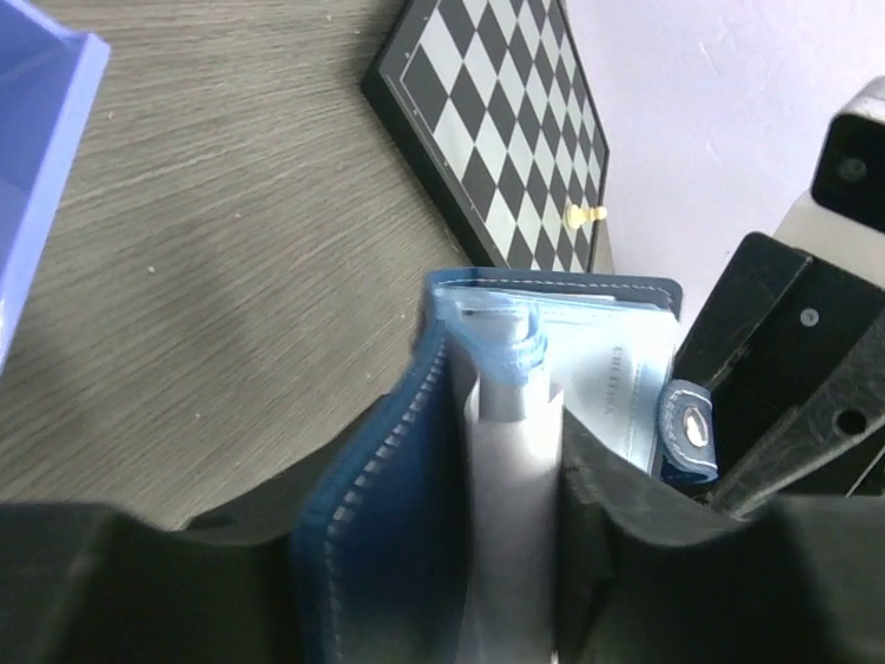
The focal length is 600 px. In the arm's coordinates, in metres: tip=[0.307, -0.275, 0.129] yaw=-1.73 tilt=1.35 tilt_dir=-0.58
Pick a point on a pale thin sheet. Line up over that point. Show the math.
Pale thin sheet: at (508, 472)
Going straight down, the gripper lands at: (171, 423)
Gap right in the picture ≈ -0.049 m (measured in the arm's xy plane; from this camera angle, the point appears right of the landing spot)
Gap up in the picture ≈ -0.016 m
Picture right, in the arm's axes = (cos(yaw), sin(yaw)) = (cos(-1.73), sin(-1.73)) = (-0.159, -0.987)
Picture up, in the arm's axes = (-sin(yaw), cos(yaw)) = (0.987, -0.159)
Move = gap right × picture right + gap up × picture up = -0.049 × (-0.159, -0.987) + (-0.016) × (0.987, -0.159) = (-0.008, 0.051) m
Goal = tip + move = (0.307, -0.275) + (-0.008, 0.051) = (0.299, -0.224) m
Distance to move = √((-0.008)² + 0.051²) = 0.052 m
Lined up before the move (within 0.02 m)? 0.052 ≥ 0.02, so no
